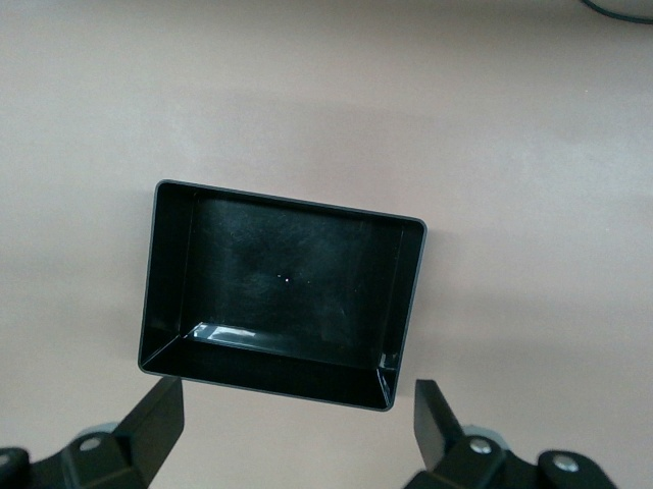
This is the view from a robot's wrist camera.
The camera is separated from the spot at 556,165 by 54 cm.
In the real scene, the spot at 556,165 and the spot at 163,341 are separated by 59 cm, point to point.
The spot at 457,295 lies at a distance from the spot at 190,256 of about 39 cm.
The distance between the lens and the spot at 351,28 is 53 cm.
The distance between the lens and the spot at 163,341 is 54 cm.
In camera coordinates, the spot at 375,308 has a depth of 57 cm.
